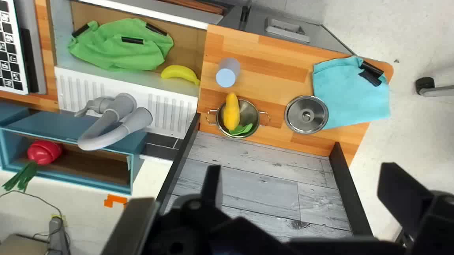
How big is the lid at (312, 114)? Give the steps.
True size: about 9.6 cm
Opposite edges: (284, 114), (328, 114)
Size in the image = 328 - 284 = 44 px
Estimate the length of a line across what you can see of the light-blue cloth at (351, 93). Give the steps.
True size: about 14.3 cm
Opposite edges: (345, 58), (357, 123)
Size in the image = sqrt((357 - 345)^2 + (123 - 58)^2) = 66 px
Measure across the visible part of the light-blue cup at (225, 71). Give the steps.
True size: about 4.1 cm
Opposite edges: (217, 69), (238, 75)
Size in the image = sqrt((238 - 217)^2 + (75 - 69)^2) = 22 px
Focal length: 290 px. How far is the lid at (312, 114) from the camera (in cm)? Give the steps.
Depth = focal length * true size / size in the image = 290 * 9.6 / 44 = 63.3 cm
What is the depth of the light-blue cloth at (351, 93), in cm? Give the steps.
Depth = focal length * true size / size in the image = 290 * 14.3 / 66 = 62.8 cm
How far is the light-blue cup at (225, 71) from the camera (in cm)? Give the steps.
Depth = focal length * true size / size in the image = 290 * 4.1 / 22 = 54.0 cm
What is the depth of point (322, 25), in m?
1.04
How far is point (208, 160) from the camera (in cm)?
60.3
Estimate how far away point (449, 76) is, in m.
1.11
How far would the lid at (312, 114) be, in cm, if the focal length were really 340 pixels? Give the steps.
Depth = focal length * true size / size in the image = 340 * 9.6 / 44 = 74.2 cm
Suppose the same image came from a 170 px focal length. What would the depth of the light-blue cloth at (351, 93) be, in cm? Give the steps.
Depth = focal length * true size / size in the image = 170 * 14.3 / 66 = 36.8 cm
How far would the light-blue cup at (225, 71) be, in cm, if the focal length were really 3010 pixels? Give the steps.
Depth = focal length * true size / size in the image = 3010 * 4.1 / 22 = 561.0 cm
